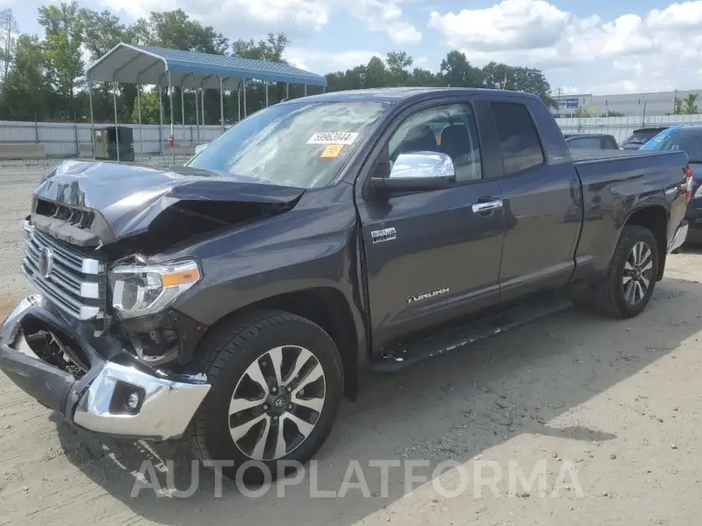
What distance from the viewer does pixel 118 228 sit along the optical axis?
277 cm

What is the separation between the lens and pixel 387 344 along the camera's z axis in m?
3.63

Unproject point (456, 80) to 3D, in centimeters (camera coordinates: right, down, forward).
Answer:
(940, -1630, 5650)

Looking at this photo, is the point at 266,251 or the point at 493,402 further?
the point at 493,402

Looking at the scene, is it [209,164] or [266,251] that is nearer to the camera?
[266,251]

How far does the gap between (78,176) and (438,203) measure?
1980 millimetres

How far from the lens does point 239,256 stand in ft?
9.46

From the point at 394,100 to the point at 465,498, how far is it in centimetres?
227

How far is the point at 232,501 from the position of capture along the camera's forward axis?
2.98 m

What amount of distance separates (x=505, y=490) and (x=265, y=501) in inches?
44.7

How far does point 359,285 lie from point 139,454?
1464mm

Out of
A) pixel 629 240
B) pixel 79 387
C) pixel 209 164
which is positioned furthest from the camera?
pixel 629 240

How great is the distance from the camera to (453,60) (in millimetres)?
63643

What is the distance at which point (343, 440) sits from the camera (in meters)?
3.52

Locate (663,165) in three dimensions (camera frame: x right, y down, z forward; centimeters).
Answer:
(282, -88, 569)

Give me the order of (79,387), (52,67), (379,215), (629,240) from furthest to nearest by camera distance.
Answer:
(52,67), (629,240), (379,215), (79,387)

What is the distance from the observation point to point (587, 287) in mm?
5444

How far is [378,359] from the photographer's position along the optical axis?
3612 millimetres

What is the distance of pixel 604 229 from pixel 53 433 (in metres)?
4.15

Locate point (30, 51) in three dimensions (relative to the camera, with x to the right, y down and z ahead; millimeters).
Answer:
(-28107, -18564, 55956)

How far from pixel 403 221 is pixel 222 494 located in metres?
1.70

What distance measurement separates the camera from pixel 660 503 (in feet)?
9.54

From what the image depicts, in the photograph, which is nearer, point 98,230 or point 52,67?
point 98,230
